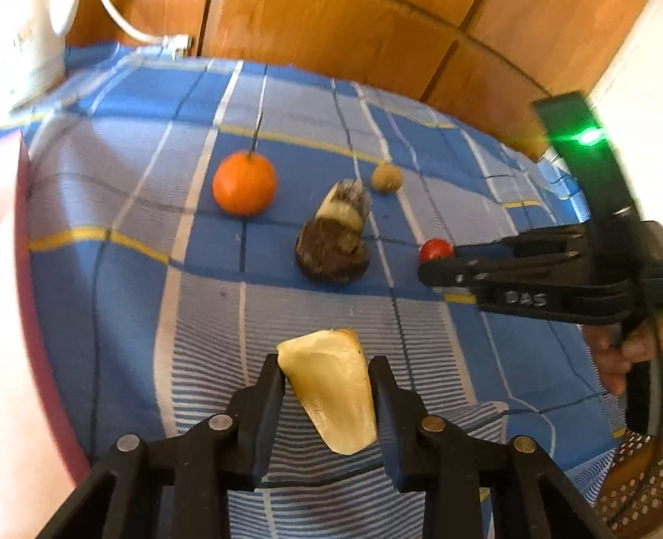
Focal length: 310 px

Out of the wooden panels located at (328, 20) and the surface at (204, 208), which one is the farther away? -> Probably the wooden panels located at (328, 20).
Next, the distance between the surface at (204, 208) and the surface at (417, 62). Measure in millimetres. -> About 454 millimetres, straight-line.
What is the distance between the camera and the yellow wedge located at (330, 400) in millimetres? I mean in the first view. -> 106 millimetres or so.
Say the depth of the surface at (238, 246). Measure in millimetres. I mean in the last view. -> Roughly 180 millimetres.
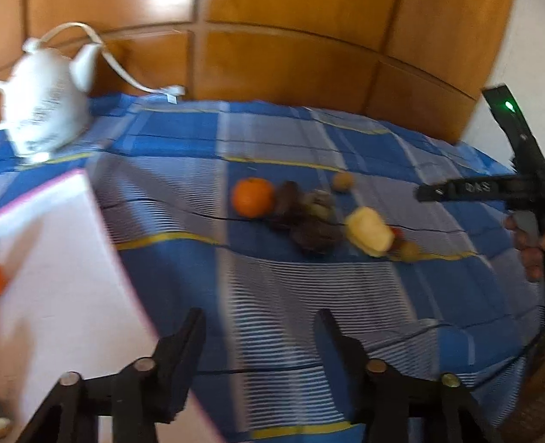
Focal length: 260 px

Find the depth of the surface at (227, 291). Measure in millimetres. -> The surface at (227, 291) sits about 177 millimetres away.
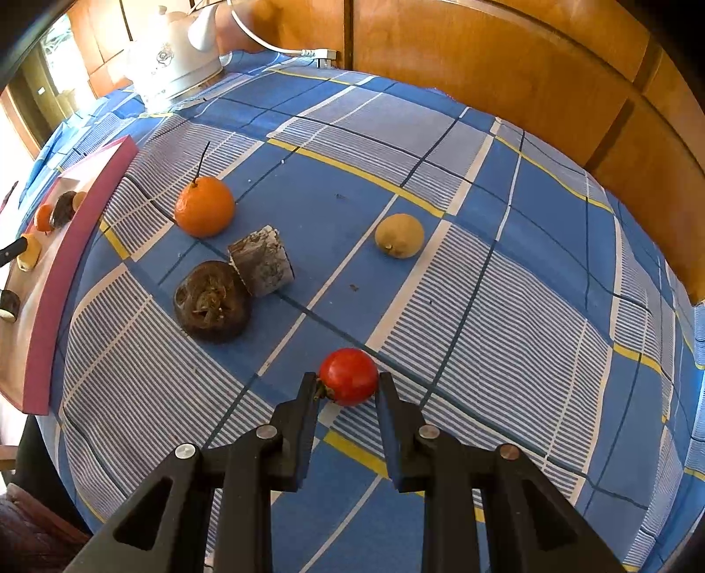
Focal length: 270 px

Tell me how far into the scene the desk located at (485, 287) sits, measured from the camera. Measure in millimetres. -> Depth: 153 millimetres.
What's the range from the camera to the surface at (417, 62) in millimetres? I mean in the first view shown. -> Estimated at 427 millimetres.
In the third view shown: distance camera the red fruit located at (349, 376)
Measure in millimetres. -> That's 108 millimetres.
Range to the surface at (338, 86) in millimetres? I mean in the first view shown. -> I'd say 388 millimetres.
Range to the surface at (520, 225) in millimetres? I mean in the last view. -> I'd say 172 millimetres.
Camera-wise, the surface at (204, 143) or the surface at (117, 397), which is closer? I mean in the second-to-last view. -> Going with the surface at (117, 397).
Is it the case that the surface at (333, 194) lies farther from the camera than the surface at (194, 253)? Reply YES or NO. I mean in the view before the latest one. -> YES
